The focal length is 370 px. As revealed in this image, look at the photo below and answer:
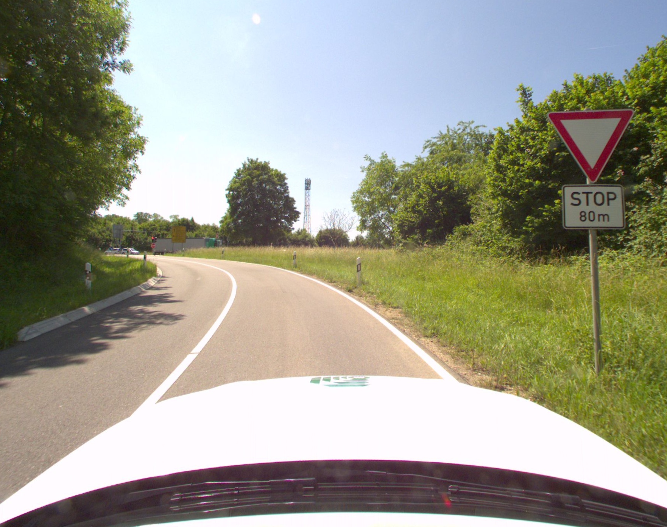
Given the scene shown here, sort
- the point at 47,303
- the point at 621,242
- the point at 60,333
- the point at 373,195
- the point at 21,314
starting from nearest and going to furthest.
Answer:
the point at 60,333
the point at 21,314
the point at 47,303
the point at 621,242
the point at 373,195

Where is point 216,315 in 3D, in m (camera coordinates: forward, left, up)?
(7.70, 2.41, -1.05)

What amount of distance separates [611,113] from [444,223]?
1832cm

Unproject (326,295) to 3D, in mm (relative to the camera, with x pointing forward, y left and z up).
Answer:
(10233, 179, -853)

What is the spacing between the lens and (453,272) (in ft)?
39.0

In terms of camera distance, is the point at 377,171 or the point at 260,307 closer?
the point at 260,307

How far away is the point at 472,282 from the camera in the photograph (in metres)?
10.3

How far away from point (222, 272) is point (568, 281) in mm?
15405

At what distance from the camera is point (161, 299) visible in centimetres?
1019

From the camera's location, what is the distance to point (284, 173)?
201ft

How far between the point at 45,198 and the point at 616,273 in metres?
15.9

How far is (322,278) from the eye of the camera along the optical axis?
15668mm

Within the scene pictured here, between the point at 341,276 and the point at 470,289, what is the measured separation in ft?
18.8

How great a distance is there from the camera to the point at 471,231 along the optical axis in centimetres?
1722

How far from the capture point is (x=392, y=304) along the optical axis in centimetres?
874

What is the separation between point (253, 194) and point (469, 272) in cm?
4661

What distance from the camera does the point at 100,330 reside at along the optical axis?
6.68 meters

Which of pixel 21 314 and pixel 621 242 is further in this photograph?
pixel 621 242

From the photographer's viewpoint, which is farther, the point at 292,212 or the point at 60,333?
the point at 292,212

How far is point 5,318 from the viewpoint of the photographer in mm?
6422

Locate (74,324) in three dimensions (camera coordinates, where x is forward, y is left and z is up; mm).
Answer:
(7355, 5088, -1163)

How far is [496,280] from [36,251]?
16811 mm

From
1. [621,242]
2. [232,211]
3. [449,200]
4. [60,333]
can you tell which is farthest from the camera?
[232,211]
